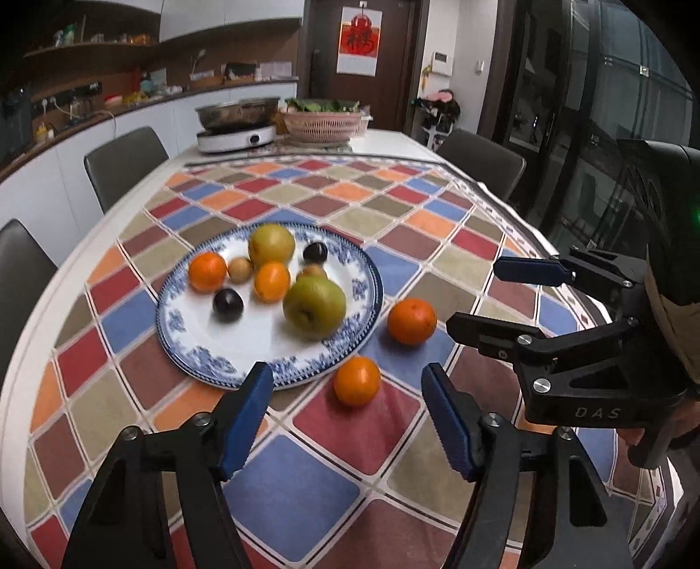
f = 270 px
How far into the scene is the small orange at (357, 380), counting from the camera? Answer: 16.7 centimetres
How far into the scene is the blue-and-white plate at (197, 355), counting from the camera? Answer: 18.3 centimetres
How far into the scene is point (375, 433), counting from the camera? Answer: 16.6 centimetres
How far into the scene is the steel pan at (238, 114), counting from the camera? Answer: 54.9 centimetres
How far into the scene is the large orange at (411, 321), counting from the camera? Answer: 20.3 centimetres
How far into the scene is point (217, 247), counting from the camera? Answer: 28.4 centimetres
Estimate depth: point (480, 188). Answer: 55.8 centimetres
